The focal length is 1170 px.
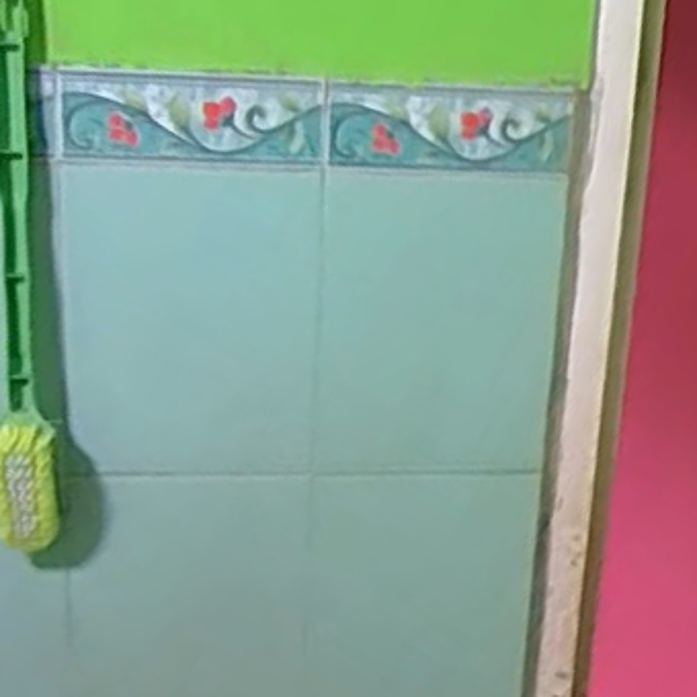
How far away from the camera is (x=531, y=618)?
1094 mm

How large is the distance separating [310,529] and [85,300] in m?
0.291

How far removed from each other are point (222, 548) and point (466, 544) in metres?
0.224

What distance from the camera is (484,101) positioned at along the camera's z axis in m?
0.955

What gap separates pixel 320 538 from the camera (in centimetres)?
106.9

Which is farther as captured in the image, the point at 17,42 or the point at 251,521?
the point at 251,521

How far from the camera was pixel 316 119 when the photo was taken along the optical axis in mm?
943

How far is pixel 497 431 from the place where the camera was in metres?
1.033

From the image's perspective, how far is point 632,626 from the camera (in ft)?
8.247

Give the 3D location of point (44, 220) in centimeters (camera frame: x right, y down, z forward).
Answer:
(-24.3, -10.2, 93.8)

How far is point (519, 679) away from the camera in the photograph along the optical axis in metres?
1.107

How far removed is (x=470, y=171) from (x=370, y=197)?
0.086 metres

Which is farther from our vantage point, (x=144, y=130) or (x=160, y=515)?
(x=160, y=515)

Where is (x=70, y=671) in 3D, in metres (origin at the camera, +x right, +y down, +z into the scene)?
(-0.267, 0.311, 1.115)

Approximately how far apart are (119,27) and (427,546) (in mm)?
533

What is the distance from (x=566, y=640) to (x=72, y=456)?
0.491 metres

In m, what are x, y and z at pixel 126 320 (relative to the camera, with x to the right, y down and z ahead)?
(-0.188, -0.023, 0.992)

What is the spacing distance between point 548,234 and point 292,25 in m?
0.358

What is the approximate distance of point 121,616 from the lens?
109.5 cm

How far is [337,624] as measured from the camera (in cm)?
110.0

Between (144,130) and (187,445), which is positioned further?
(187,445)
